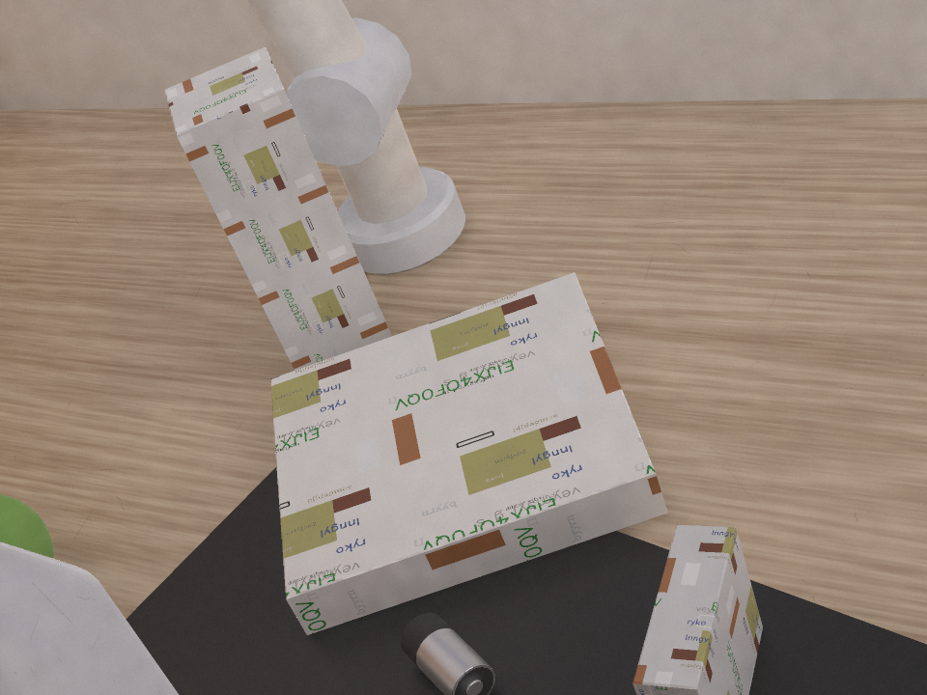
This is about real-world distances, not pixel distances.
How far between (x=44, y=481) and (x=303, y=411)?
0.21m

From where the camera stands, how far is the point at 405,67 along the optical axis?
0.99 metres

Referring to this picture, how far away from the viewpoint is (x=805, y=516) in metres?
0.73

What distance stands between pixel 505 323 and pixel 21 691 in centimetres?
47.6

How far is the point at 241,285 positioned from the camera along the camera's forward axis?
3.537 ft

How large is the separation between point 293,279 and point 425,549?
0.774 feet

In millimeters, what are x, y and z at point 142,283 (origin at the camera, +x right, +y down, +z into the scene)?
(-259, -52, 1126)

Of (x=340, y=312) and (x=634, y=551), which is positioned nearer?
(x=634, y=551)

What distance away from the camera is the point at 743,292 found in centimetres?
88.8

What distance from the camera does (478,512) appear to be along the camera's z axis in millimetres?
760

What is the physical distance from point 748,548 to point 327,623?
0.23 metres

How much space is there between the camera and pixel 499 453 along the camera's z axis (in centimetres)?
79.0

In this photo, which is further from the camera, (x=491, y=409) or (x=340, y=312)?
(x=340, y=312)

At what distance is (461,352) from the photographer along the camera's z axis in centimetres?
87.2

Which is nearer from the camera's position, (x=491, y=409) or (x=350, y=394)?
(x=491, y=409)

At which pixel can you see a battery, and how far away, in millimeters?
(446, 657), 698 millimeters

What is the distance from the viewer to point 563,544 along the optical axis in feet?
2.50

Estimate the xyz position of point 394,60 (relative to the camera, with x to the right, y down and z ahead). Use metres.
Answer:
(-0.048, -0.200, 0.974)
